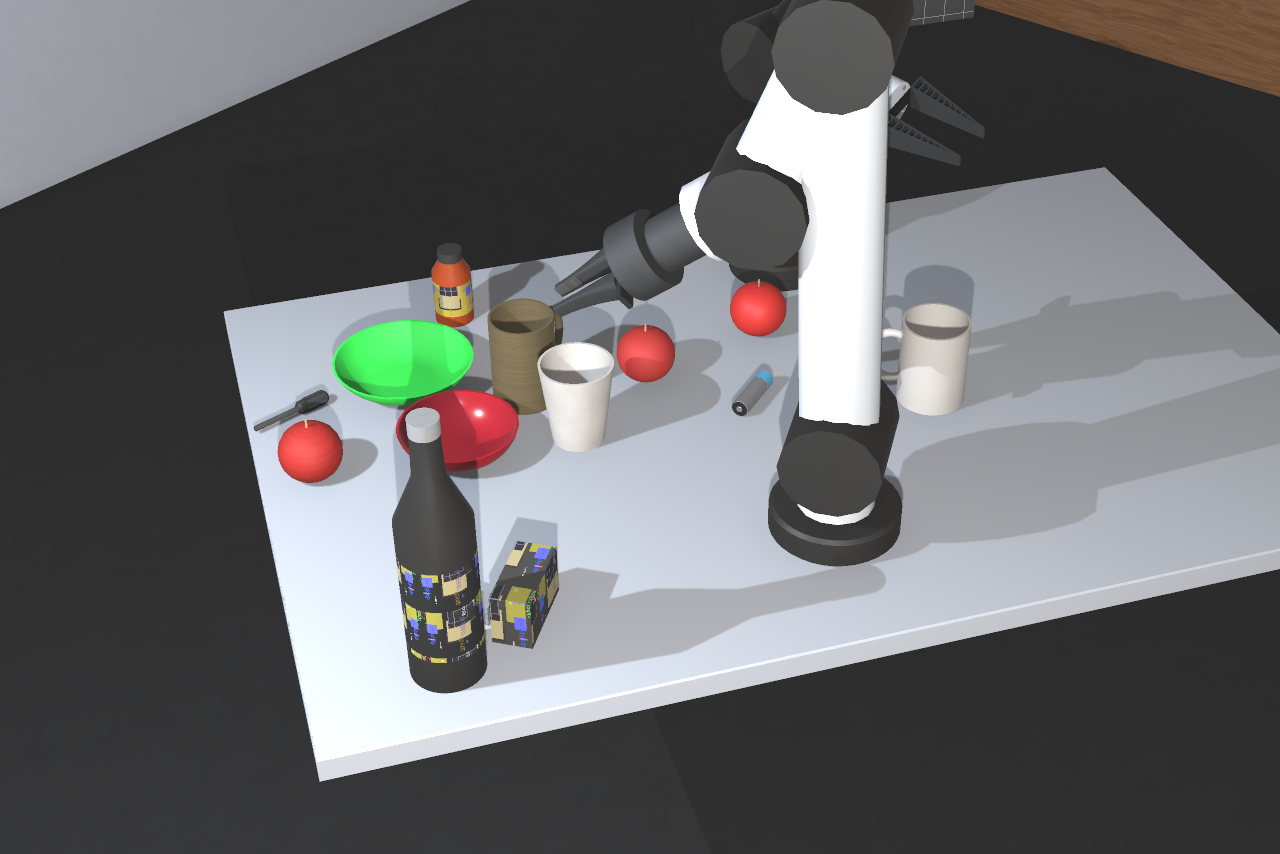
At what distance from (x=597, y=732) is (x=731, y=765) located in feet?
0.707

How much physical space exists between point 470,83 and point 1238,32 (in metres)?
1.909

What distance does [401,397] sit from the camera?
215.9 cm

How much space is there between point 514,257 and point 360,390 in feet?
6.019

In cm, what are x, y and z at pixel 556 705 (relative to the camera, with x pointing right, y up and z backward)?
(-8.0, -26.6, -175.4)

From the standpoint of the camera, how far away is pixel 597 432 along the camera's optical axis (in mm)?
2066

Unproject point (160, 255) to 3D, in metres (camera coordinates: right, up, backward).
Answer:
(-1.042, 0.373, -3.994)

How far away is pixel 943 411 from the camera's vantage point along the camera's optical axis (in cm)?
212.0

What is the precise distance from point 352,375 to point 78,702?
40.39 inches

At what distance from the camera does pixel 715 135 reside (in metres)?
4.406

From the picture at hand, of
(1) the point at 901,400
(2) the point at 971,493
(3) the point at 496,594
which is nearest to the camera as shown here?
(3) the point at 496,594

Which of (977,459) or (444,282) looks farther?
(444,282)

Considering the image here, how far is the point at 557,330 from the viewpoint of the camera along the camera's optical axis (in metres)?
2.173

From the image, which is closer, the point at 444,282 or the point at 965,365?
the point at 965,365

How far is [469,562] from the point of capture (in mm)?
1694

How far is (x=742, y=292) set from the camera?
7.320 feet

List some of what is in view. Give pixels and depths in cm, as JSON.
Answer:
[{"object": "bowl", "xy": [468, 427], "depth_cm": 210.5}, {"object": "mug", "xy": [931, 358], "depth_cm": 207.6}]

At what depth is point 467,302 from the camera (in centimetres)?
227.5
